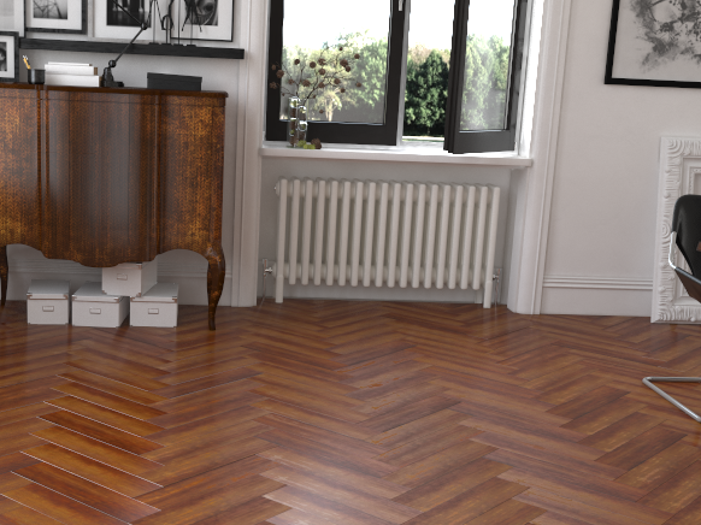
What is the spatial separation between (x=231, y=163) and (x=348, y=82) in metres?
0.86

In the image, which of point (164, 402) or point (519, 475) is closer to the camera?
point (519, 475)

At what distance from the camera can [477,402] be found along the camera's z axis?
4.50m

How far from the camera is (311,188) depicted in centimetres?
617

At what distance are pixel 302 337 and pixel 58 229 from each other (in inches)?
52.6

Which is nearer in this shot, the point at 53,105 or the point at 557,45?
the point at 53,105

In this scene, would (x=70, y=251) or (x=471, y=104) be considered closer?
(x=70, y=251)

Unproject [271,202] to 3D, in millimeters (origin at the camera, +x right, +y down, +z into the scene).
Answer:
(-475, -356, 6418)

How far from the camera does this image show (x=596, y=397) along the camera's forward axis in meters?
4.68

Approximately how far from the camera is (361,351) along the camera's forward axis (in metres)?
5.25

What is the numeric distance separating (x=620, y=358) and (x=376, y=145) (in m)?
1.91

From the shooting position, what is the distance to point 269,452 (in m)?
3.75

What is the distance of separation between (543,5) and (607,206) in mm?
1202

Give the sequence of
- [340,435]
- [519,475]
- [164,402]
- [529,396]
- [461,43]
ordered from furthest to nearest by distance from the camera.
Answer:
[461,43] → [529,396] → [164,402] → [340,435] → [519,475]

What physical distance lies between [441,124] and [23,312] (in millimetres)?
4841

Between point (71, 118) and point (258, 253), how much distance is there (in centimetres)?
143

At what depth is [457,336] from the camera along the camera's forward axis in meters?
5.67

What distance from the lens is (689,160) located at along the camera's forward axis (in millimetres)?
6290

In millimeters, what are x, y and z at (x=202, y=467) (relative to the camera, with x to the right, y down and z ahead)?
(-498, 693, 3557)

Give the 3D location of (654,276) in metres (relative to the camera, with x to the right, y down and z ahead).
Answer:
(1.75, 0.08, 6.28)

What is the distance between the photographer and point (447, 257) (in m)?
6.48

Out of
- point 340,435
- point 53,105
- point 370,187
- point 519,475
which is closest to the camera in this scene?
point 519,475

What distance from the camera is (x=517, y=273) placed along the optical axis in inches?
249
